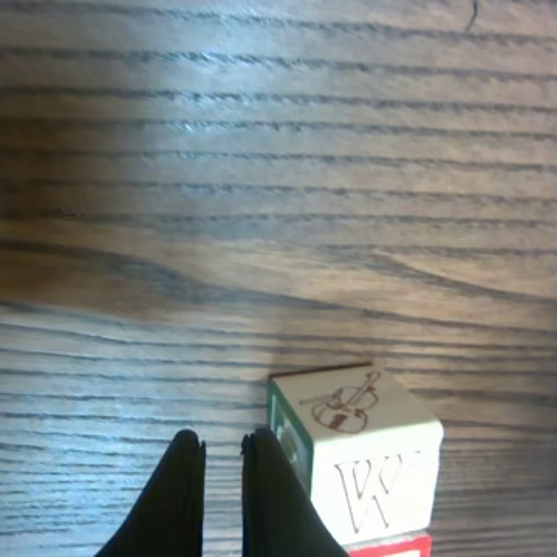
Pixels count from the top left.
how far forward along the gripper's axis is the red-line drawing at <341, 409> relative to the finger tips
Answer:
1.9 centimeters
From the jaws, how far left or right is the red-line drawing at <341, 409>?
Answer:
Right 2.9 centimeters
